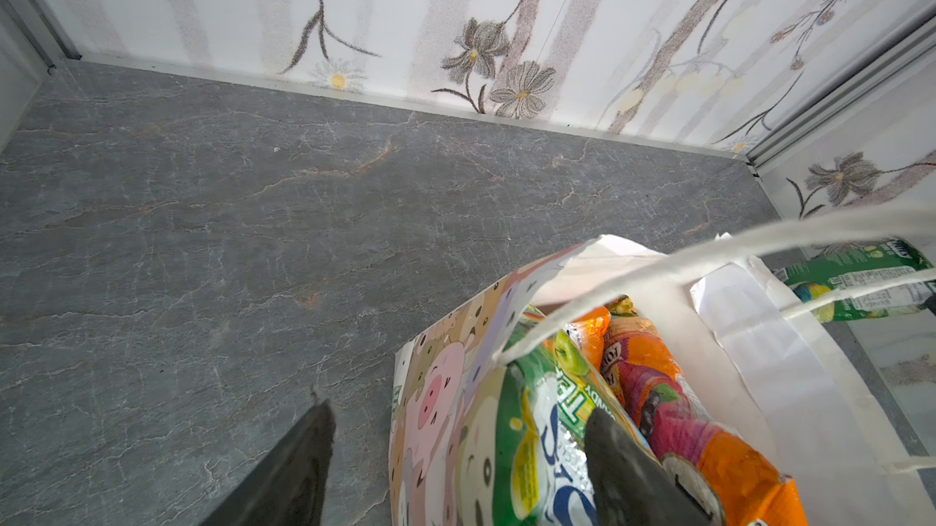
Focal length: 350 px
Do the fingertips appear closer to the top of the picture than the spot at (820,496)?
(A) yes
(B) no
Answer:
(A)
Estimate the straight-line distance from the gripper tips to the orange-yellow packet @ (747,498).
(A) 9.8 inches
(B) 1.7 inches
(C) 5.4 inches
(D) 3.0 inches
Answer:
(C)
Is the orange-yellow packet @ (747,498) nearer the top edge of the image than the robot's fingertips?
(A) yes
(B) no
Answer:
(B)
